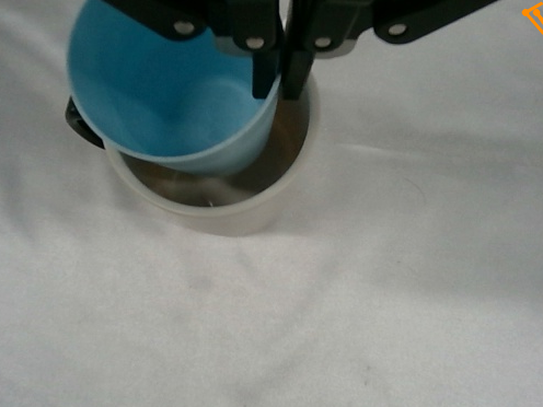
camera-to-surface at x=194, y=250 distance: 25.2 cm
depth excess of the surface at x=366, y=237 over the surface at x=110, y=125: 7.3 cm
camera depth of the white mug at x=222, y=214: 24.1 cm
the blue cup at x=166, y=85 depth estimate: 22.0 cm
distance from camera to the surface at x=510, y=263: 25.2 cm
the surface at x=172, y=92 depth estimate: 22.5 cm
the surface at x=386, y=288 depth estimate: 24.8 cm
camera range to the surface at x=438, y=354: 24.0 cm
